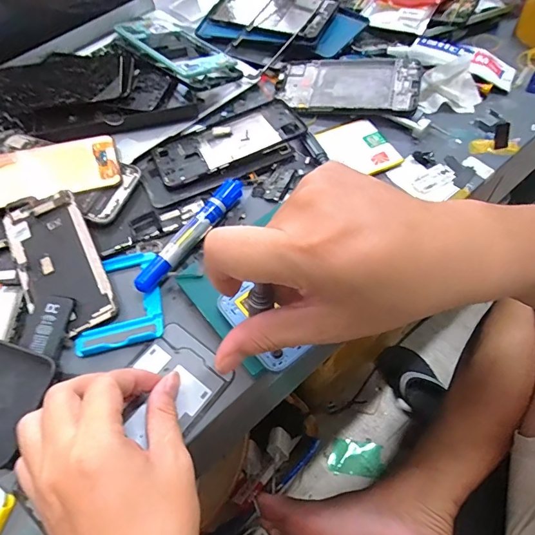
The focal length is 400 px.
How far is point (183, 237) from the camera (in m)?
0.350
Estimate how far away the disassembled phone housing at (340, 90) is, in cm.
44.1
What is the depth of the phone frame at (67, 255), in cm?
35.0
